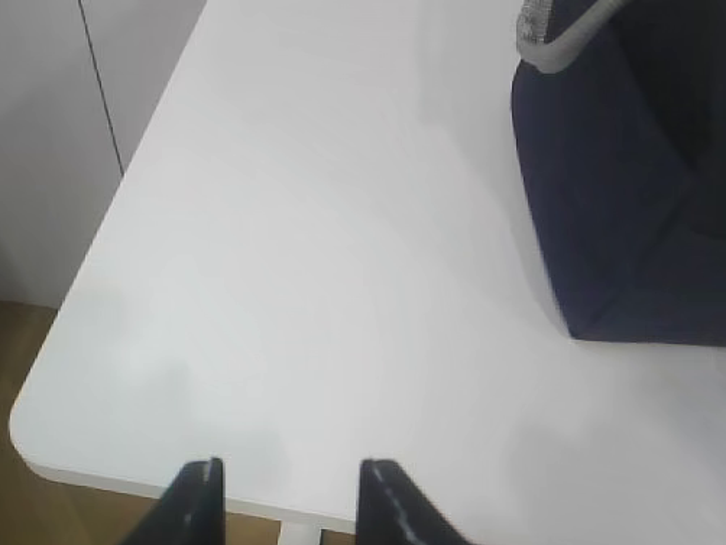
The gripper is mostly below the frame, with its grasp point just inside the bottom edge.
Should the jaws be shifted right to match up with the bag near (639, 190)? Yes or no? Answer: yes
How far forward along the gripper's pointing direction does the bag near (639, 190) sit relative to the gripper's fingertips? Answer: 21.2 cm
